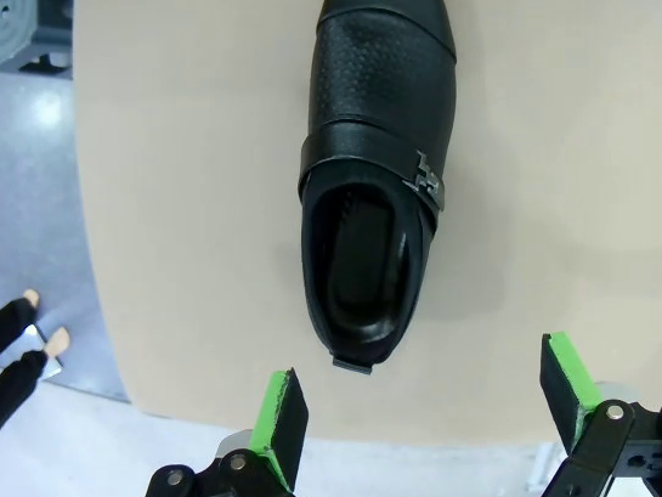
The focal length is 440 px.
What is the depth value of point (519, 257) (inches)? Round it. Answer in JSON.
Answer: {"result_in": 12}
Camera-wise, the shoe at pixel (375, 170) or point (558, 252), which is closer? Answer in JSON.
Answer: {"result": "shoe at pixel (375, 170)"}
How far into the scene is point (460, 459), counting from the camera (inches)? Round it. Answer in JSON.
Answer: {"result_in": 61}
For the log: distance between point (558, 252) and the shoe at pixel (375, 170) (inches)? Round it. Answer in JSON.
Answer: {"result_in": 7}
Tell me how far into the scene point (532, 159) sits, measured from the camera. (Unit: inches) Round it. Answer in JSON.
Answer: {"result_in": 11}
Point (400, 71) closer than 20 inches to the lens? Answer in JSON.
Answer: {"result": true}
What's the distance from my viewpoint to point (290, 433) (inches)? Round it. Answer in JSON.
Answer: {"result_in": 5}
